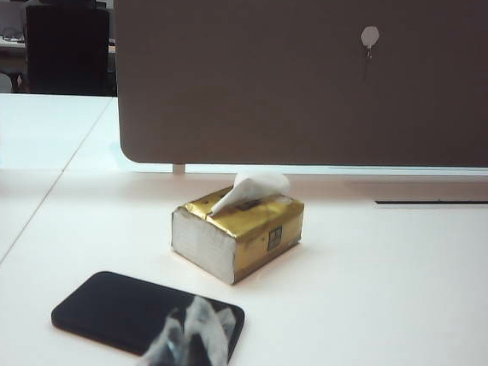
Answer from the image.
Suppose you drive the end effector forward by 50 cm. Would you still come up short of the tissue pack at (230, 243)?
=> no
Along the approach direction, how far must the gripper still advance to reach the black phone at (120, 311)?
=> 18.8 cm forward.
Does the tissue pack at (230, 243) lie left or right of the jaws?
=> Right for the tissue pack at (230, 243).
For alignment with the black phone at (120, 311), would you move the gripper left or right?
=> Left, that's it.
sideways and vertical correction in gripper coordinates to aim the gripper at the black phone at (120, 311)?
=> It's 8.4 cm left and 18.7 cm down.
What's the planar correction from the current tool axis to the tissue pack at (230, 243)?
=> Shift 1.5 cm right and 16.1 cm down.
